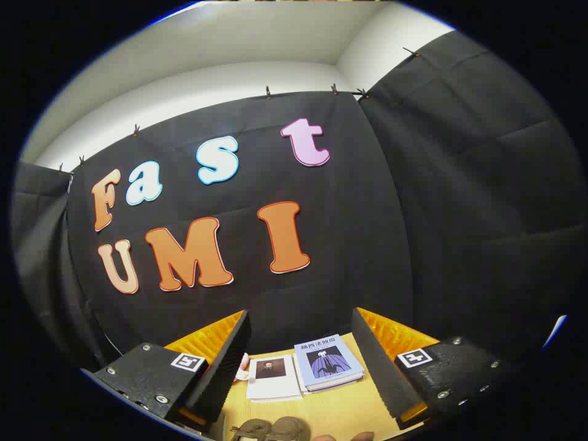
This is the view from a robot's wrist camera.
**Question:** Depth reading at the surface at <381, 162> (centimeters)?
**Answer:** The z-distance from the camera to the surface at <381, 162> is 88.9 centimeters.

**Question:** Where along the depth axis is the surface at <312, 283>, counting from the camera (centimeters)?
**Answer:** The camera is separated from the surface at <312, 283> by 77.9 centimeters.

**Question:** what depth is the surface at <419, 150> at
In centimeters, please.
**Answer:** Looking through the camera, the surface at <419, 150> is about 72.4 centimeters away.

**Question:** distance the surface at <322, 259> and the surface at <152, 264>
In centimeters, please.
**Answer:** Taking depth into account, the surface at <322, 259> and the surface at <152, 264> are 74.4 centimeters apart.

**Question:** Find out if the surface at <322, 259> is farther than 40 centimeters from the camera
Return a boolean.
**Answer:** True

**Question:** distance from camera to the surface at <152, 264> (centimeters)?
**Answer:** In this image, the depth of the surface at <152, 264> is roughly 70.2 centimeters.

